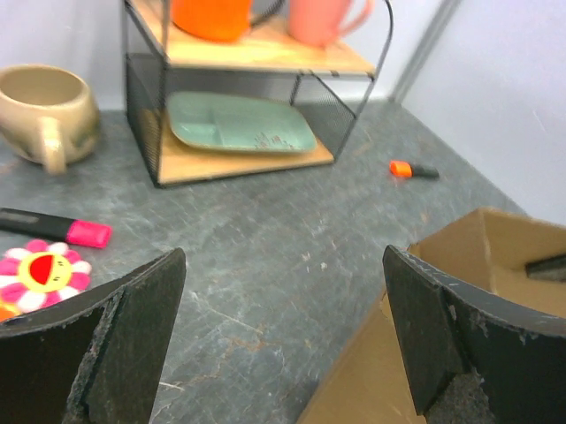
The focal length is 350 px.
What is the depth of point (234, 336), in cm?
33.4
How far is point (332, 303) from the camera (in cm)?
39.6
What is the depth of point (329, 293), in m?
0.40
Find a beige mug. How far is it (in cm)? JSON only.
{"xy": [49, 115], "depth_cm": 34.7}
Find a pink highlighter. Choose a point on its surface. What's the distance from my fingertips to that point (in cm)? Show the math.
Where the fingertips would meet: pixel (284, 256), depth ≈ 14.9 cm
Pink highlighter: pixel (75, 231), depth ≈ 34.1 cm
Ahead = object depth - fingertip depth = 34.1 - 14.9 = 19.2 cm
Right of the fingertips ≈ -20.9 cm
Down from the fingertips ≈ 0.0 cm
Total distance = √(ahead² + right² + down²) = √(19.2² + (-20.9)² + 0.0²) = 28.4 cm
